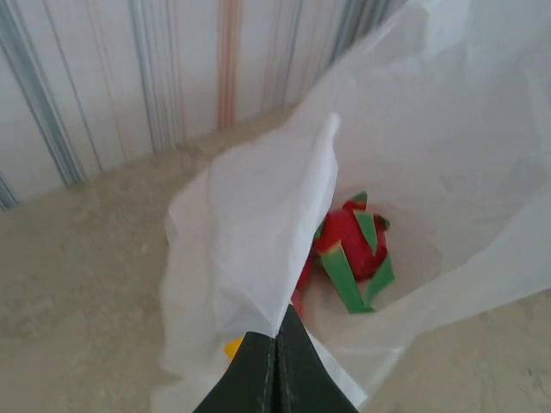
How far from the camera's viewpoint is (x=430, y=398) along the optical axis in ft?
1.21

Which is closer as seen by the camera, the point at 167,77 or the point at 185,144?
the point at 167,77

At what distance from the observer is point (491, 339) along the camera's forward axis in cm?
42.4

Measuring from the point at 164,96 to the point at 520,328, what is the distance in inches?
23.17

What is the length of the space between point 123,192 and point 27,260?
0.14m

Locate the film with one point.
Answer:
(258,224)

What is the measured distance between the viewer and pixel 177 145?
56.9 centimetres

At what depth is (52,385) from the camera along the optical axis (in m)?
0.32

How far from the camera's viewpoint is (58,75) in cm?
38.1

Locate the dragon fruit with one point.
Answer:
(353,244)

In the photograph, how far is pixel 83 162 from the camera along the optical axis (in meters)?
0.47

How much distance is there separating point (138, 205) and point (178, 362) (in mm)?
228

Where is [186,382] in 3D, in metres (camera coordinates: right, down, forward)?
(-0.087, 0.182, 0.340)

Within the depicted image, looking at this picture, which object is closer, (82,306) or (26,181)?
(82,306)

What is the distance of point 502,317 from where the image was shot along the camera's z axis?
447mm

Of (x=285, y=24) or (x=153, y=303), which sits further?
(x=285, y=24)

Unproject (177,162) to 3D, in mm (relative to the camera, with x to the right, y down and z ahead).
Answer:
(-152, -68, 543)

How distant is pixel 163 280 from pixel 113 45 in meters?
0.29

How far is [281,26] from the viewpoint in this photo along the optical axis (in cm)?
55.0
